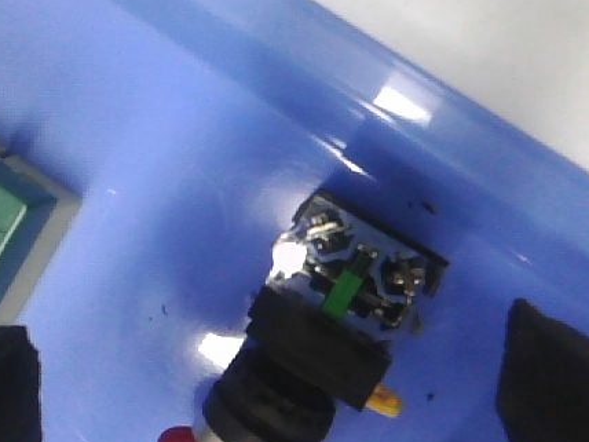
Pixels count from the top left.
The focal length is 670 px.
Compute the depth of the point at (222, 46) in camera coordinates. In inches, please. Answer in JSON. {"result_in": 6.7}
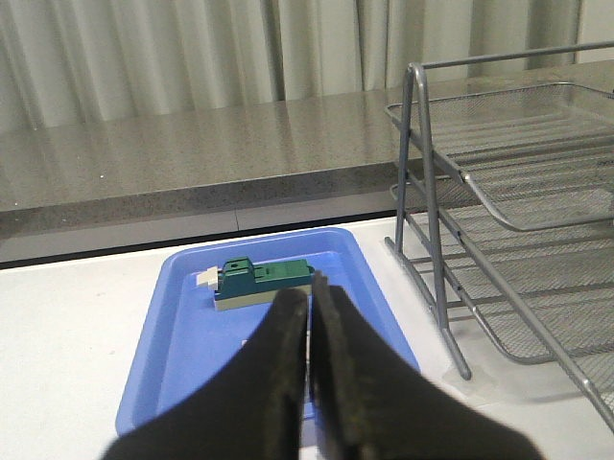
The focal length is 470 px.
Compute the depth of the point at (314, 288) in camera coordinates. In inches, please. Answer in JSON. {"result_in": 4.8}
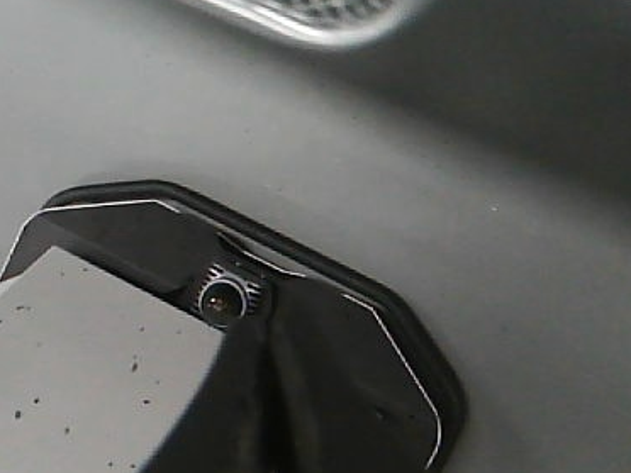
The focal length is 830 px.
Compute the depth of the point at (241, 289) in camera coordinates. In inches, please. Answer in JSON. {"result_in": 32.9}
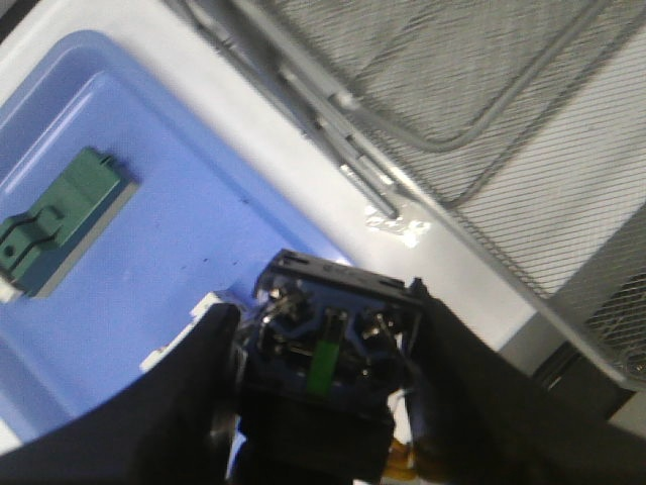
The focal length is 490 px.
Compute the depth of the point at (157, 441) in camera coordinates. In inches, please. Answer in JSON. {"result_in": 2.6}
